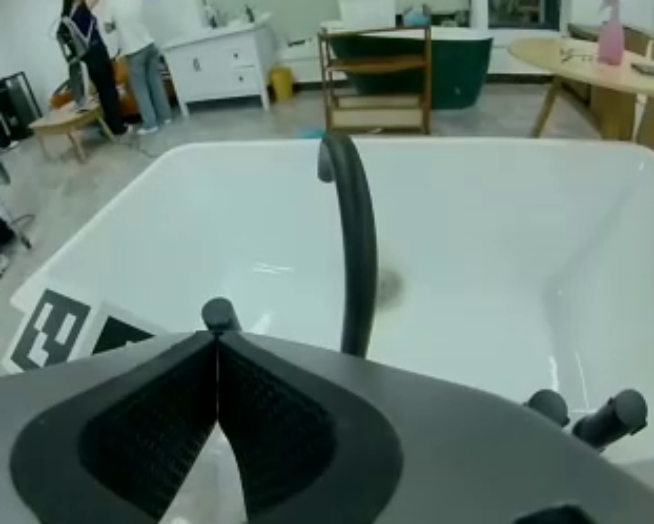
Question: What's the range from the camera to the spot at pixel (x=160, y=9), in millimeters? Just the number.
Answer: 2263

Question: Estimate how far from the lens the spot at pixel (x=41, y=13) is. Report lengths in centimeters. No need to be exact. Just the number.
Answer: 212

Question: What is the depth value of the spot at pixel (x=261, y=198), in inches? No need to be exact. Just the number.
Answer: 38

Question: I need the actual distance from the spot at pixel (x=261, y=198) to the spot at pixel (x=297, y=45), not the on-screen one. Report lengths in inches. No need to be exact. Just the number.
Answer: 96

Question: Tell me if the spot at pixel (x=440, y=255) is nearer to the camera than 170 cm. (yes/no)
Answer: yes

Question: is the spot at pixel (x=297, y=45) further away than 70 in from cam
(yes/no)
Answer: yes

